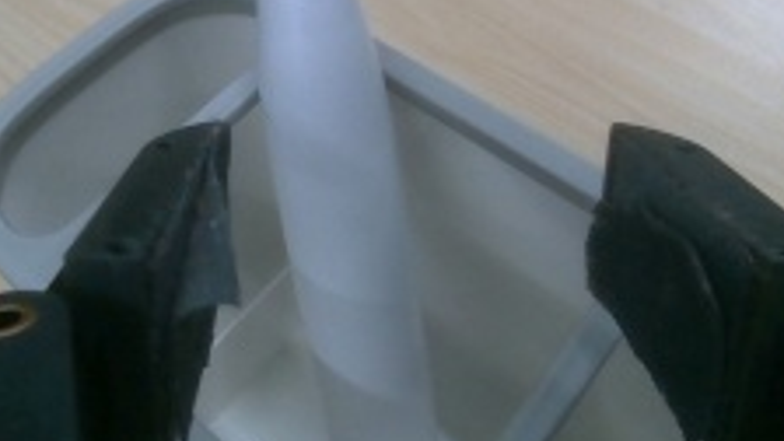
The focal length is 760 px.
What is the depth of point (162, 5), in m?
0.160
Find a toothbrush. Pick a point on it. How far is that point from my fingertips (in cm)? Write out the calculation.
Where the fingertips would meet: at (405, 170), depth ≈ 11.2 cm
Toothbrush: at (323, 92), depth ≈ 12.9 cm
Forward = object depth - fingertip depth = 12.9 - 11.2 = 1.7 cm
Right of the fingertips ≈ -1.2 cm
Down from the fingertips ≈ -1.2 cm
Distance = √(forward² + right² + down²) = √(1.7² + (-1.2)² + (-1.2)²) = 2.4 cm
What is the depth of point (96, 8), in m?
0.316
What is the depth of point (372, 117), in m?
0.134
